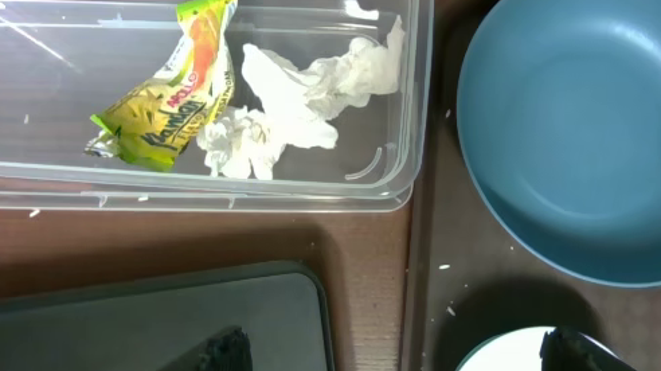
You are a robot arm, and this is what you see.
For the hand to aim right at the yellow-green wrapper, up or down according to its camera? up
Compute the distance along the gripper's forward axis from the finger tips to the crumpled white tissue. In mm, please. 184mm
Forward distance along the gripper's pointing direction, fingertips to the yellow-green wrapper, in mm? 188mm
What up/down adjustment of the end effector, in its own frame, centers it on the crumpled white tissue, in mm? 8mm up
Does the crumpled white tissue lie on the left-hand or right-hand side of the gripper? left
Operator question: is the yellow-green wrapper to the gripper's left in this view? yep
